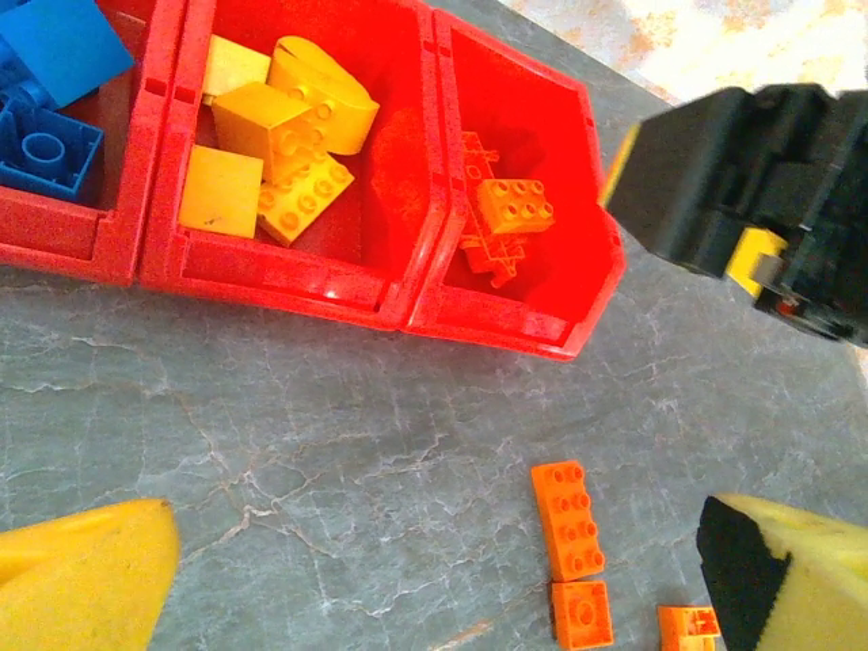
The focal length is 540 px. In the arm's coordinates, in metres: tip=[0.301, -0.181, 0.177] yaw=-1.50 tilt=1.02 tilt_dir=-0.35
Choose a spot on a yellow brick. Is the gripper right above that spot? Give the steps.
Yellow brick: at (263, 122)
Going straight down, the gripper lands at: (222, 555)
Offset right in the picture ≈ -0.020 m, ignoring height (the point only appears right of the landing spot because of the viewpoint)
Offset up in the picture ≈ 0.188 m
Picture right, in the arm's axes = (cos(yaw), sin(yaw)) = (cos(-1.50), sin(-1.50)) = (0.071, -0.997)
Picture up, in the arm's axes = (-sin(yaw), cos(yaw)) = (0.997, 0.071)
Move = offset right · picture right + offset up · picture up = -0.020 · (0.071, -0.997) + 0.188 · (0.997, 0.071) = (0.186, 0.033) m
Target = tip + move = (0.301, -0.181) + (0.186, 0.033) = (0.487, -0.148) m
Distance to move = √(0.186² + 0.033²) = 0.189 m
Lined up (within 0.02 m)? 0.189 ≥ 0.02, so no
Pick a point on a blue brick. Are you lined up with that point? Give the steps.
Blue brick: at (49, 149)
Going straight down, the gripper lands at: (222, 555)
Offset right in the picture ≈ -0.095 m
Offset up in the picture ≈ 0.143 m
Picture right, in the arm's axes = (cos(yaw), sin(yaw)) = (cos(-1.50), sin(-1.50)) = (0.071, -0.997)
Picture up, in the arm's axes = (-sin(yaw), cos(yaw)) = (0.997, 0.071)
Move = offset right · picture right + offset up · picture up = -0.095 · (0.071, -0.997) + 0.143 · (0.997, 0.071) = (0.136, 0.105) m
Target = tip + move = (0.301, -0.181) + (0.136, 0.105) = (0.437, -0.076) m
Distance to move = √(0.136² + 0.105²) = 0.172 m
Lined up (within 0.02 m)? 0.172 ≥ 0.02, so no
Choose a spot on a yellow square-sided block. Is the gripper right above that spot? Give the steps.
Yellow square-sided block: at (290, 204)
Going straight down, the gripper lands at: (222, 555)
Offset right in the picture ≈ 0.006 m
Offset up in the picture ≈ 0.171 m
Picture right, in the arm's axes = (cos(yaw), sin(yaw)) = (cos(-1.50), sin(-1.50)) = (0.071, -0.997)
Picture up, in the arm's axes = (-sin(yaw), cos(yaw)) = (0.997, 0.071)
Move = offset right · picture right + offset up · picture up = 0.006 · (0.071, -0.997) + 0.171 · (0.997, 0.071) = (0.171, 0.006) m
Target = tip + move = (0.301, -0.181) + (0.171, 0.006) = (0.472, -0.175) m
Distance to move = √(0.171² + 0.006²) = 0.171 m
Lined up (within 0.02 m)? 0.171 ≥ 0.02, so no
